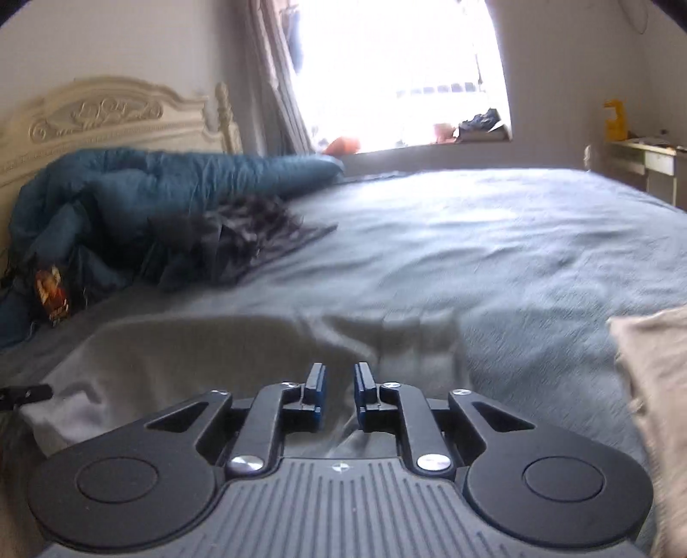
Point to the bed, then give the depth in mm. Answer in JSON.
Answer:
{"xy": [493, 240], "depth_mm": 465}

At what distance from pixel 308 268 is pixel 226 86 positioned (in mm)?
1790

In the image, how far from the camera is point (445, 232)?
0.54 meters

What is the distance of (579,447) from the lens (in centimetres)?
5.0

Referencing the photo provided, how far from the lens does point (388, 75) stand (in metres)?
2.09

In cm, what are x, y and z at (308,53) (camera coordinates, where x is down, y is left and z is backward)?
(-180.4, 24.5, -188.3)

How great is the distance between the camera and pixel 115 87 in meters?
0.93

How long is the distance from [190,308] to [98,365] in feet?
0.61

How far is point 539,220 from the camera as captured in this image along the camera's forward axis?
0.51 meters

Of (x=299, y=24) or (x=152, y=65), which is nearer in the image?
(x=152, y=65)

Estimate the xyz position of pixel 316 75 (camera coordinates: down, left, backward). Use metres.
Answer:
(-1.648, 0.182, -1.987)

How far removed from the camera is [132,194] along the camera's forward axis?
2.347 feet

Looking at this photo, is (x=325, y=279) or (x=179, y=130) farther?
(x=179, y=130)

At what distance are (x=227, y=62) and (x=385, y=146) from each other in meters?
1.36

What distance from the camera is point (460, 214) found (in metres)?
0.62

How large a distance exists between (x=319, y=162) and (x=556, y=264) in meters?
1.23

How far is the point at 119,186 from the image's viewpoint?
27.51 inches

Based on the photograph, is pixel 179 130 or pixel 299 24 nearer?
pixel 179 130
